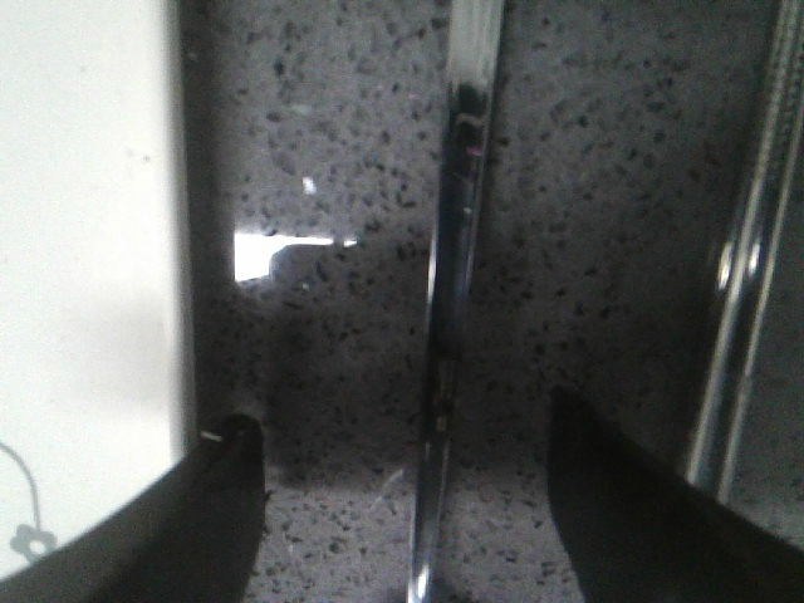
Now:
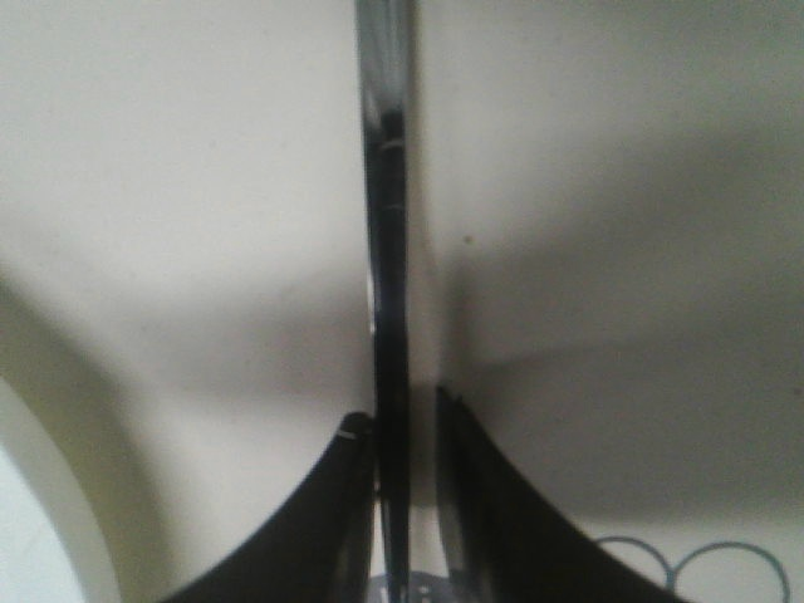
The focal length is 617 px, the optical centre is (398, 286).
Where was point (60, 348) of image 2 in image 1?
out of view
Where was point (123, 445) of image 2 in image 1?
out of view
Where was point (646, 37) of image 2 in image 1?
out of view
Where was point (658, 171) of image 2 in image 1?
out of view
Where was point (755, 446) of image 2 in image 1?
out of view
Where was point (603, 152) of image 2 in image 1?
out of view
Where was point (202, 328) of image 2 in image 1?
out of view
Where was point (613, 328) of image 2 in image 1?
out of view
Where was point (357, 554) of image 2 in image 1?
on the gripper
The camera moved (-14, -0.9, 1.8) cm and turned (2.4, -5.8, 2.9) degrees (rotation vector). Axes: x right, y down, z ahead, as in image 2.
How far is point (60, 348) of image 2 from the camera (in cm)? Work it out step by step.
Same point in image 1: out of view, so can't triangulate
Depth ≈ 13.0 cm
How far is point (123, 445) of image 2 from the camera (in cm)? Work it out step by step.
Same point in image 1: out of view, so can't triangulate
Depth ≈ 13.4 cm
